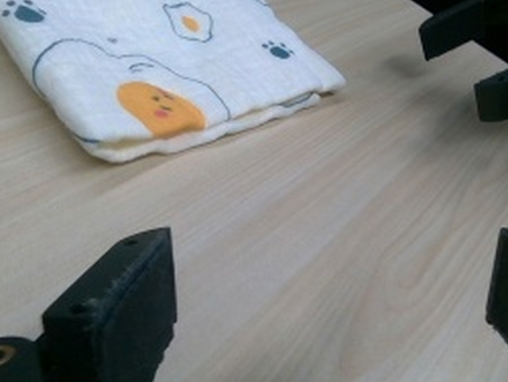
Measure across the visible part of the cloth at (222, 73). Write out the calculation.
True size ≈ 15.9 cm
Endpoints: (23, 73), (340, 73)
Size in pixels = 340 − 23 = 317 px
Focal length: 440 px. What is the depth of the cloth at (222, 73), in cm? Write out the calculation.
Depth = focal length × true size ÷ size in pixels = 440 × 15.9 ÷ 317 = 22.1 cm
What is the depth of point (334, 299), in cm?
17.2
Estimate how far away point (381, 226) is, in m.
0.206
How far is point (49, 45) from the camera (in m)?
0.176
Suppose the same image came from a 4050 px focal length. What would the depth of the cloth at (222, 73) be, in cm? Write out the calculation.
Depth = focal length × true size ÷ size in pixels = 4050 × 15.9 ÷ 317 = 203.1 cm
